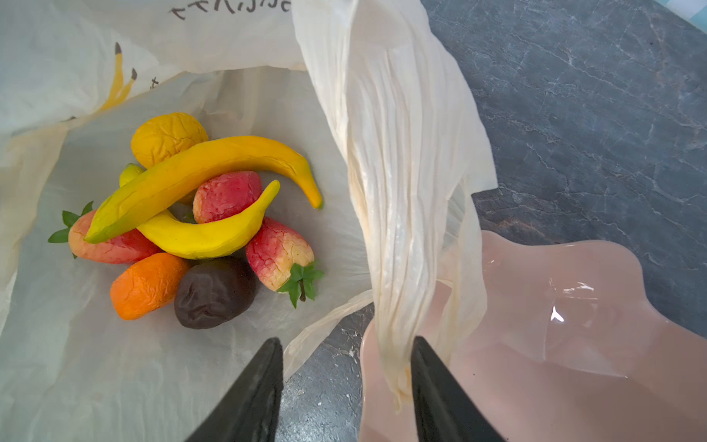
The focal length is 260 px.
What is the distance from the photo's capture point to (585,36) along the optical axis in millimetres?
291

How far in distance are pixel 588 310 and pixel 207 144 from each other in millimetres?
339

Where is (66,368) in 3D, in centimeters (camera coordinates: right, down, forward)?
(-27.6, 13.3, 24.8)

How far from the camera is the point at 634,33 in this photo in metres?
0.289

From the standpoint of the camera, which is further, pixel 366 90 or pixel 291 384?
pixel 291 384

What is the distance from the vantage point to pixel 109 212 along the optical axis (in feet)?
0.678

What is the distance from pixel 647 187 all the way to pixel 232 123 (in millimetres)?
429

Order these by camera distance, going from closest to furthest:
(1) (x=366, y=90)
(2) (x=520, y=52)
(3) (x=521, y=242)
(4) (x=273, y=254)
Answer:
(1) (x=366, y=90) < (4) (x=273, y=254) < (3) (x=521, y=242) < (2) (x=520, y=52)

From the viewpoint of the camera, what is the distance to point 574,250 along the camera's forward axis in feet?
0.625

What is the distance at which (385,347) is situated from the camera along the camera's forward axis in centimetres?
9.6

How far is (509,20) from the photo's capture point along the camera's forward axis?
300mm

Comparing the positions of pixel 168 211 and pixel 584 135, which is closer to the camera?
pixel 168 211

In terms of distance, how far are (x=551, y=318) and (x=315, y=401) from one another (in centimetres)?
20.8

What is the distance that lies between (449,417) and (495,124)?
28.4 cm

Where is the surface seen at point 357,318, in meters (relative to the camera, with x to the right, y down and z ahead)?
(0.003, 0.084, 0.246)

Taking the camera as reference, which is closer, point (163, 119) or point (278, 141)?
point (163, 119)

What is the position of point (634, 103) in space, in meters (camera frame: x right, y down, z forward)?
(0.292, -0.115, 0.273)

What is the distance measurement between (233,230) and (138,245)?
0.098 m

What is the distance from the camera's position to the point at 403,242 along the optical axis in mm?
92

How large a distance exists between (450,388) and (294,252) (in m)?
0.166

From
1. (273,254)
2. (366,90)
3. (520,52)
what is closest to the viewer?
(366,90)

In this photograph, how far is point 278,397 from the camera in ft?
0.288

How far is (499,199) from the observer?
26.1cm
